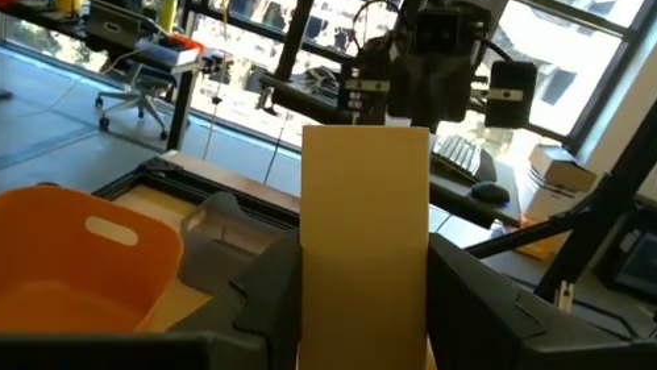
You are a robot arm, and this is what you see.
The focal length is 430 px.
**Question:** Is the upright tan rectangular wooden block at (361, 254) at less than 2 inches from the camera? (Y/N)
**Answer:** N

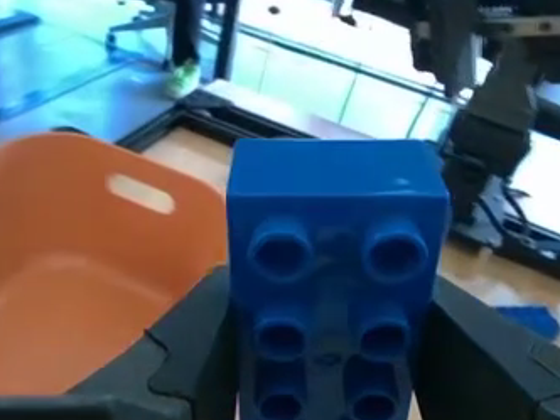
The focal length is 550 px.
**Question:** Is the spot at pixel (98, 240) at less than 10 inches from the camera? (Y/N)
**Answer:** N

